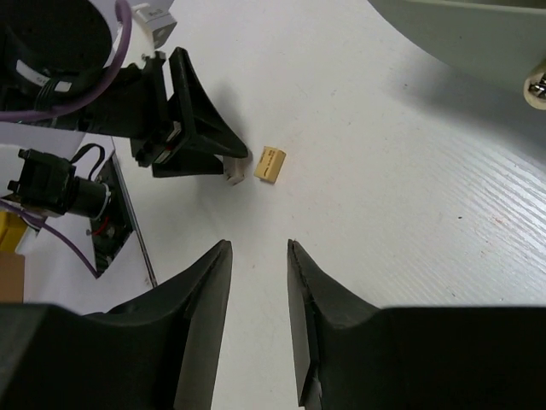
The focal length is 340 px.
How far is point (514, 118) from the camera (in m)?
0.21
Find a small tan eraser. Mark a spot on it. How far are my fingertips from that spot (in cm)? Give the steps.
Where the fingertips would meet: at (259, 247), depth ~ 14.9 cm
Small tan eraser: at (271, 160), depth ~ 32.9 cm
Ahead = object depth - fingertip depth = 32.9 - 14.9 = 18.0 cm
Right of the fingertips ~ 0.5 cm
Down from the fingertips ~ -6.6 cm
Distance = sqrt(ahead**2 + right**2 + down**2) = sqrt(18.0**2 + 0.5**2 + (-6.6)**2) = 19.2 cm
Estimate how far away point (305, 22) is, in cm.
37.1
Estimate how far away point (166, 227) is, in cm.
44.7
